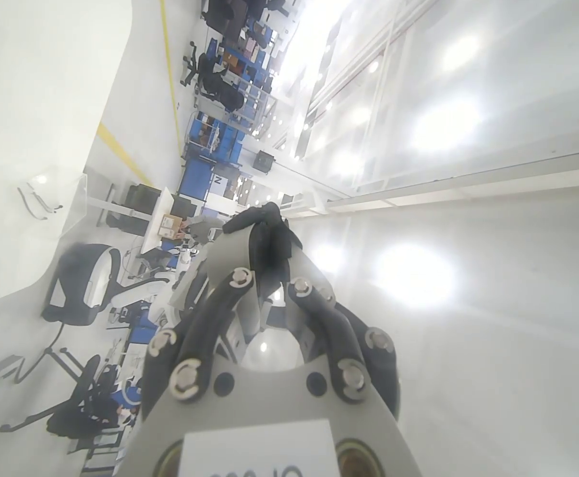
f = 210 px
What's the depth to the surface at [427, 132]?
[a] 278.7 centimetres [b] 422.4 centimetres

[b]

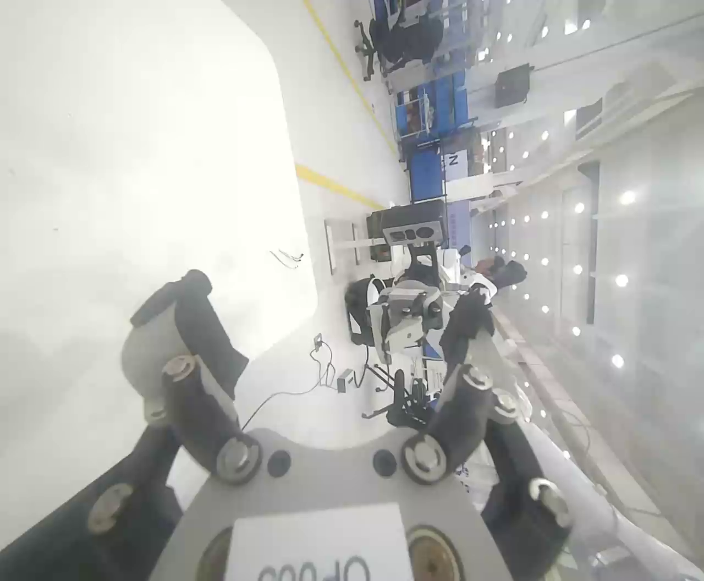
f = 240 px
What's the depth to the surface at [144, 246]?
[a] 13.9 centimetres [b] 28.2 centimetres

[b]

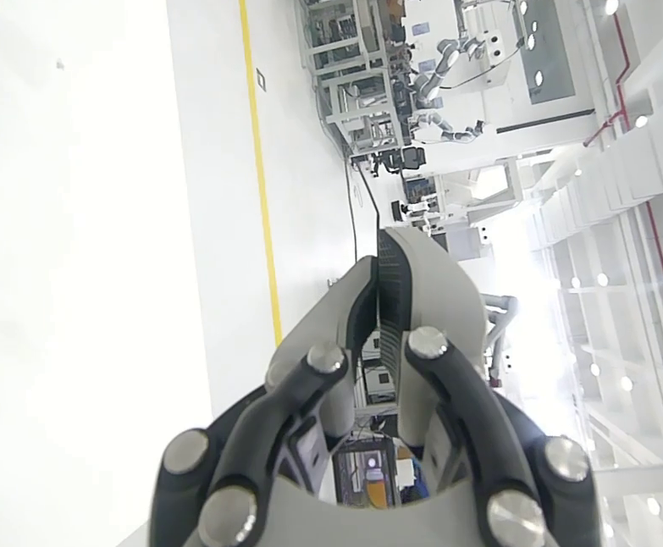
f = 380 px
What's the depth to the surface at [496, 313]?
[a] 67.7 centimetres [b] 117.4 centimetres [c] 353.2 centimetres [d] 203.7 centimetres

[c]

